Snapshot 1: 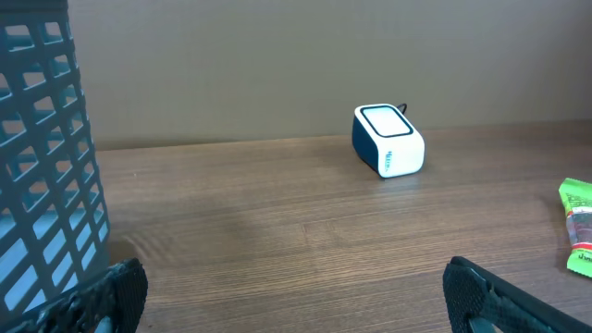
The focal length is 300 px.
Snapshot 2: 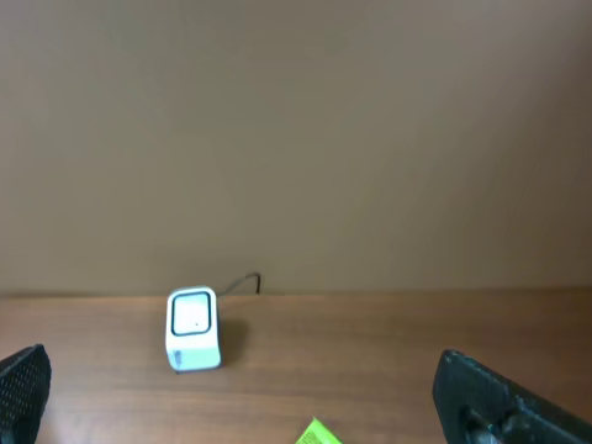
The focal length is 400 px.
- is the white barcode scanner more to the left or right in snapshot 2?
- Left
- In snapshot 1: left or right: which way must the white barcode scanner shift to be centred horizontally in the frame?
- Left
